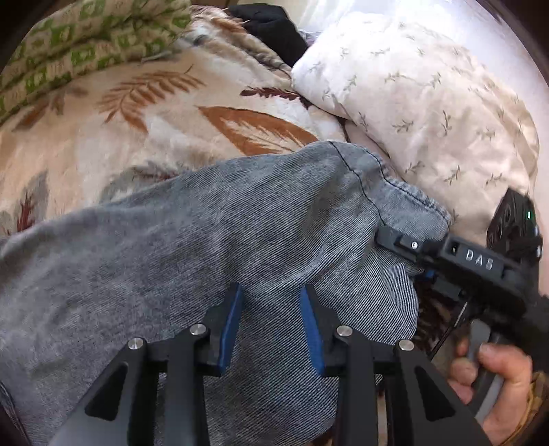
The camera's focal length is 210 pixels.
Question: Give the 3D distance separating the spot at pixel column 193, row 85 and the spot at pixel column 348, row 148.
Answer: 21.7 cm

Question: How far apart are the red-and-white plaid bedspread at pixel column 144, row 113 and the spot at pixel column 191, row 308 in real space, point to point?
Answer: not in frame

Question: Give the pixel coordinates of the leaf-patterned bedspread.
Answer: column 144, row 113

